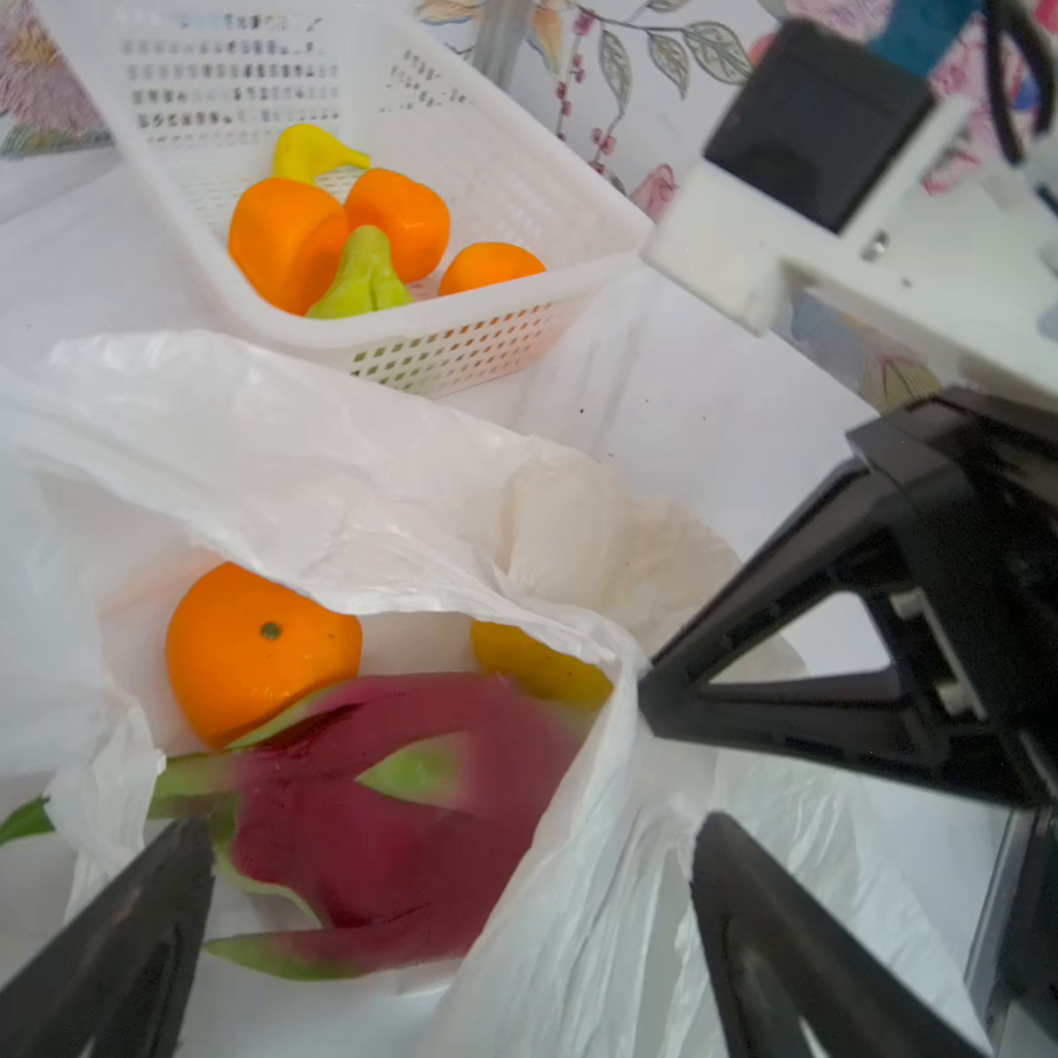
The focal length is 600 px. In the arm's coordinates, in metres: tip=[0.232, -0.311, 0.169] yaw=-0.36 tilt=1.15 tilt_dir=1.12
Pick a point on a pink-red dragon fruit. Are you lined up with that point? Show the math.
Pink-red dragon fruit: at (376, 802)
Spot straight below the gripper: (381, 934)
Gap right in the image ~ -0.005 m
Gap up in the image ~ 0.027 m
Image right, in the arm's axes = (cos(yaw), sin(yaw)) = (cos(-0.36), sin(-0.36)) = (0.936, -0.352)
Image up, in the arm's axes = (-sin(yaw), cos(yaw)) = (0.352, 0.936)
Move = gap right * image right + gap up * image up = -0.005 * (0.936, -0.352) + 0.027 * (0.352, 0.936) = (0.005, 0.027) m
New position = tip + move = (0.232, -0.311) + (0.005, 0.027) = (0.237, -0.284) m
Distance to move = sqrt(0.005**2 + 0.027**2) = 0.027 m
Lined up (within 0.02 m)? 0.027 >= 0.02, so no
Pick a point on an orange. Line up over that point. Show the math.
Orange: at (394, 204)
Spot straight below the gripper: (381, 934)
Gap right in the image ~ -0.016 m (measured parallel to the ground, though from here the point appears right of the landing spot)
Gap up in the image ~ 0.387 m
Image right, in the arm's axes = (cos(yaw), sin(yaw)) = (cos(-0.36), sin(-0.36)) = (0.936, -0.352)
Image up, in the arm's axes = (-sin(yaw), cos(yaw)) = (0.352, 0.936)
Move = gap right * image right + gap up * image up = -0.016 * (0.936, -0.352) + 0.387 * (0.352, 0.936) = (0.121, 0.368) m
New position = tip + move = (0.232, -0.311) + (0.121, 0.368) = (0.353, 0.057) m
Distance to move = sqrt(0.121**2 + 0.368**2) = 0.387 m
Lined up to begin with (within 0.02 m)? 0.387 >= 0.02, so no
